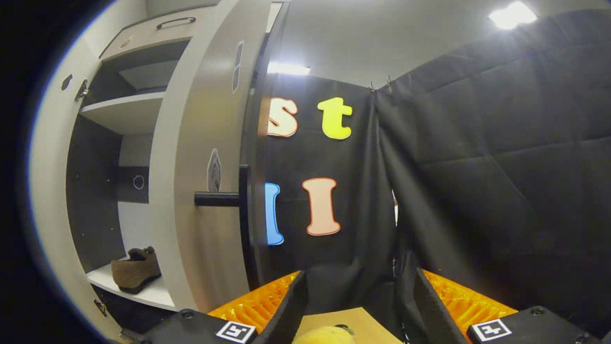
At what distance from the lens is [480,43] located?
1.734 feet

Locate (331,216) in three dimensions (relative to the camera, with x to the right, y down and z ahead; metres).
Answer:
(0.124, 0.243, 1.056)

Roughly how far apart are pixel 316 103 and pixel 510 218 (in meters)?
1.07

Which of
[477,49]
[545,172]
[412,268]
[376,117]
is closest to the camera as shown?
[545,172]

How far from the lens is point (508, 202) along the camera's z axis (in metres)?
0.45

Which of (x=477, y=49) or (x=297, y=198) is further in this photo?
(x=297, y=198)

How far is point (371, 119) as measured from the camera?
1188 millimetres

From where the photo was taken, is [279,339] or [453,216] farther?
[453,216]

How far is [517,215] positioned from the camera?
414 millimetres

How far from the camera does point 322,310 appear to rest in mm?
941

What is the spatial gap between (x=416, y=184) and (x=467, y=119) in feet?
1.30

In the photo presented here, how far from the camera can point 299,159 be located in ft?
3.55

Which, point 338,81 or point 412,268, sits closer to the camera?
point 412,268

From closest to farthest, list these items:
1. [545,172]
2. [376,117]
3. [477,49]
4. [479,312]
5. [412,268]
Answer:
[479,312] < [545,172] < [477,49] < [412,268] < [376,117]

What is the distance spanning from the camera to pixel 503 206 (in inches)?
18.34

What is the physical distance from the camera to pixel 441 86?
74.7 cm

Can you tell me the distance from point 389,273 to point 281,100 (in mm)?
1139

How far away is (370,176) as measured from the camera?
1.09 metres

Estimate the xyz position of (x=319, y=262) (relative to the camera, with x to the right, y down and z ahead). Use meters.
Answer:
(0.049, 0.497, 1.000)

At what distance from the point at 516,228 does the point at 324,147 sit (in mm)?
933

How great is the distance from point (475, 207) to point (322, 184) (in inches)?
27.50

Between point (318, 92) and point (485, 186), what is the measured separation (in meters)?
0.99

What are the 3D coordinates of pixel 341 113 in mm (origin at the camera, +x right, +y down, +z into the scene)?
(188, -369, 1178)
